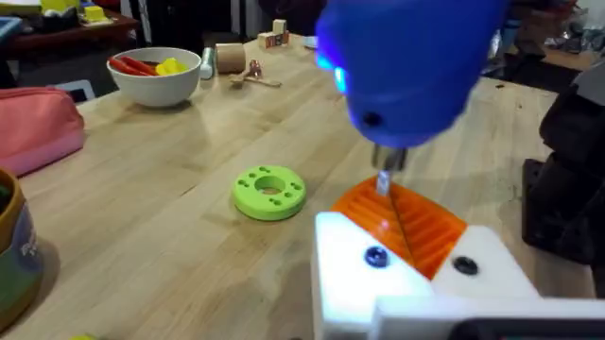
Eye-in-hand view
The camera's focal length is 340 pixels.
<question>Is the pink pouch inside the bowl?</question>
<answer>No, the pink pouch is lying on the table.</answer>
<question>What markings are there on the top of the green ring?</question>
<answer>It has groups of small dark holes spaced around its top face.</answer>
<question>Can you tell me whether the white bowl located at (159, 80) or the point at (237, 188) is closer to the camera?</question>
<answer>The point at (237, 188)</answer>
<question>Tell me the distance from the viewpoint to the point located at (248, 195). Say it as you would aloud.</question>
<answer>Sixteen inches</answer>
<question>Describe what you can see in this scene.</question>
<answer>A light wooden table holds a green ring-shaped disc, a white bowl with red and yellow things in it, a pink pouch and part of a round container at the left edge. A blurry blue object with a metal tip hangs close to the camera, above an orange and white piece that looks like part of the gripper. Small wooden items and clutter can be seen further back.</answer>
